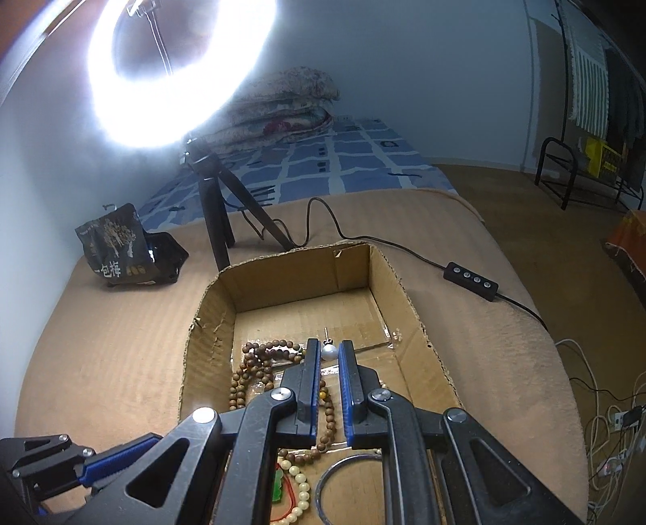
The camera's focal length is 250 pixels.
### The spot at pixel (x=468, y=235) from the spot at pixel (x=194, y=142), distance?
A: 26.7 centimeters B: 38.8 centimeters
B

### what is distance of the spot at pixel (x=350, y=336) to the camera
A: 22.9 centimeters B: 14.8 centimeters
A

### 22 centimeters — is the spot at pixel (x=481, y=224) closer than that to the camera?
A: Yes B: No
B

